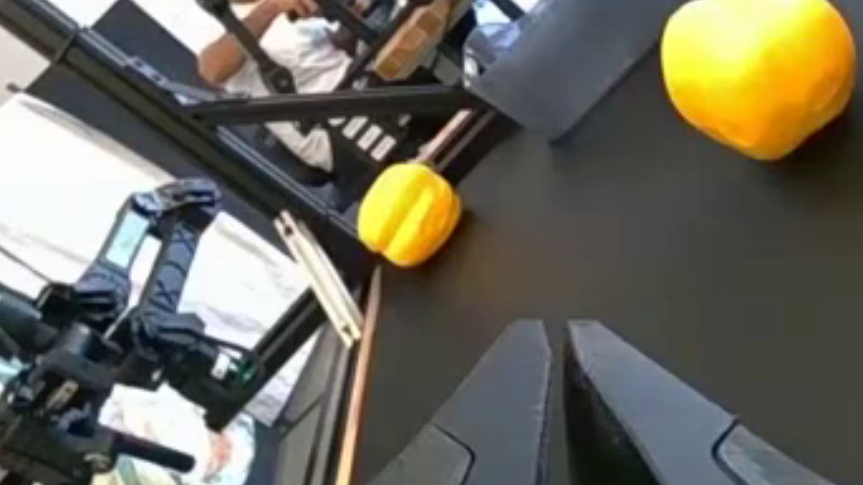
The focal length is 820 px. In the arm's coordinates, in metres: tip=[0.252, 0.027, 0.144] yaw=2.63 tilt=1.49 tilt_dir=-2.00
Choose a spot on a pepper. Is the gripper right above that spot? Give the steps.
Pepper: at (760, 56)
Going straight down, the gripper lands: below the image
Gap right in the image: about 0.048 m
Gap up in the image: about 0.245 m
Image right, in the arm's axes = (cos(yaw), sin(yaw)) = (cos(2.63), sin(2.63)) = (-0.872, 0.490)
Image up, in the arm's axes = (-sin(yaw), cos(yaw)) = (-0.490, -0.872)
Move = gap right * image right + gap up * image up = 0.048 * (-0.872, 0.490) + 0.245 * (-0.490, -0.872) = (-0.162, -0.190) m
Goal = tip + move = (0.252, 0.027) + (-0.162, -0.190) = (0.090, -0.163) m
Length of the move = sqrt((-0.162)^2 + (-0.190)^2) = 0.250 m
Lined up (within 0.02 m)? 0.250 >= 0.02, so no
